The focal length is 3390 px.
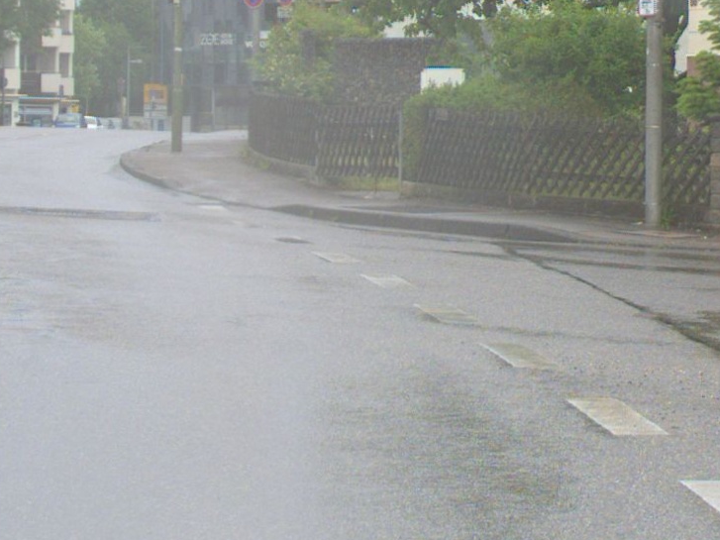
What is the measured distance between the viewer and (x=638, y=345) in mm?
18546

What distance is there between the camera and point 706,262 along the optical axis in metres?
27.0

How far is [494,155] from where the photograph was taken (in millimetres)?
35133

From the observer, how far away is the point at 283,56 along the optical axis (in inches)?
2111

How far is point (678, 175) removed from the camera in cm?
3154

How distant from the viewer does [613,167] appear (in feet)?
108

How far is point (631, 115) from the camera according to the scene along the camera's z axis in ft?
118

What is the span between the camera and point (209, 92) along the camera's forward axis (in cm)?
5130

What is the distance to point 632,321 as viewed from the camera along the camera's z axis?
20.4 m
